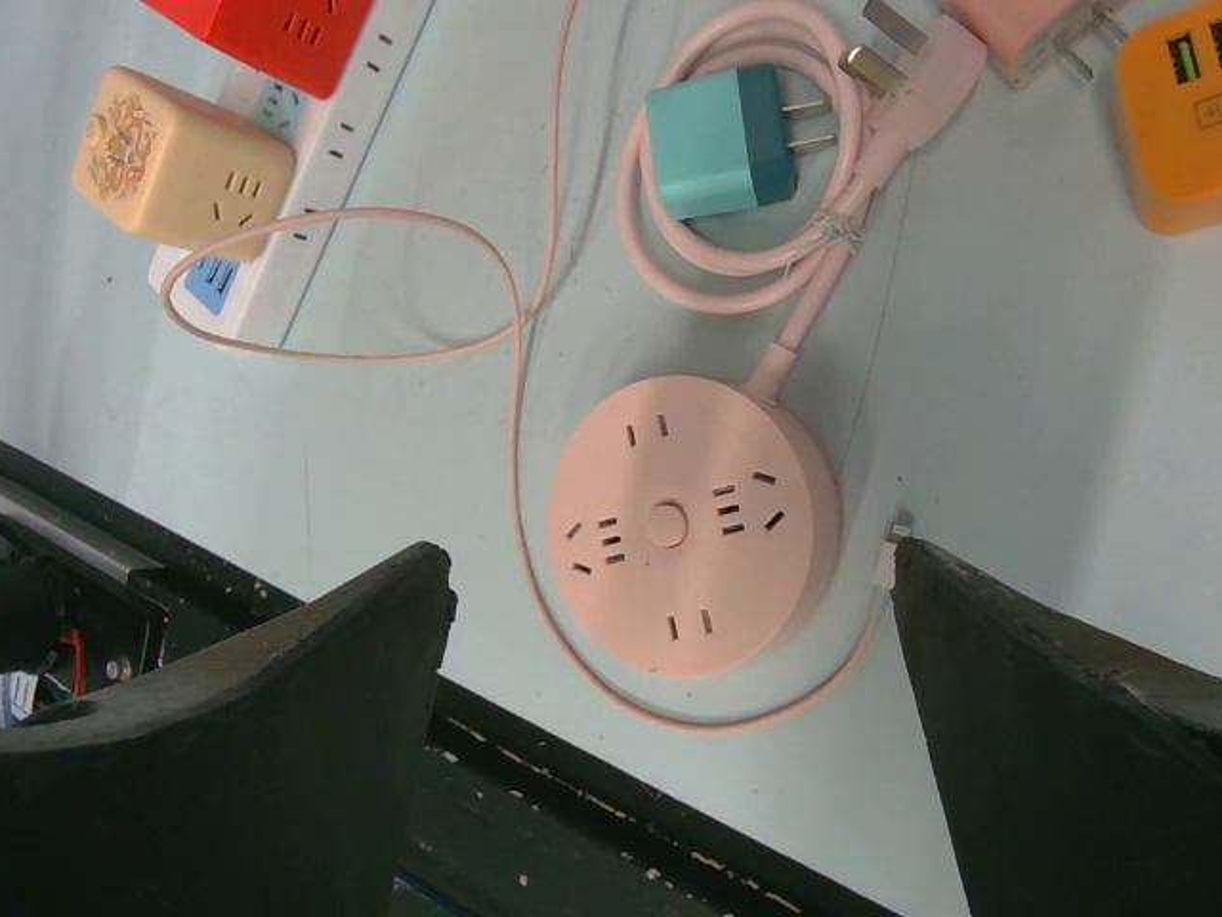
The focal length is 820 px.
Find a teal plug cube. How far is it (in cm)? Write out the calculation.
Pixel: (718, 138)
Opposite edges: (706, 76), (733, 211)
Size in the image = √((733 − 706)² + (211 − 76)²) = 138 px
True size ≈ 4.4 cm
Distance from the camera = focal length × true size ÷ size in the image = 820 × 4.4 ÷ 138 = 26.1 cm
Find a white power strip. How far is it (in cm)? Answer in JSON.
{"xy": [241, 306], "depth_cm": 37.7}
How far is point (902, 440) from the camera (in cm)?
26.6
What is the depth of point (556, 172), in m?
0.331
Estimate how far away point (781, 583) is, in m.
0.254
